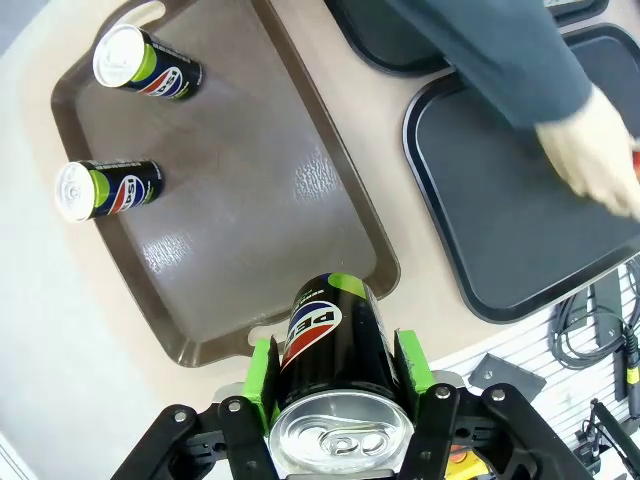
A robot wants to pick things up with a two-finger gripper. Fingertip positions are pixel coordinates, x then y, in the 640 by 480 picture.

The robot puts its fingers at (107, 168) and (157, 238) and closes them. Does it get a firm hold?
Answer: No

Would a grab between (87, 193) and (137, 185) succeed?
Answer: No

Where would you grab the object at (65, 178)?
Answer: [[90, 147], [103, 227]]

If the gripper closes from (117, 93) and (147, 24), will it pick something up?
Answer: Yes

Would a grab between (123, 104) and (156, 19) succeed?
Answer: Yes

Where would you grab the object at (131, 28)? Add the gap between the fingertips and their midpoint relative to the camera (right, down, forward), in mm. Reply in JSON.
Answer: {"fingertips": [[123, 101], [154, 20]], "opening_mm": 74, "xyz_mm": [-152, -153, 249]}

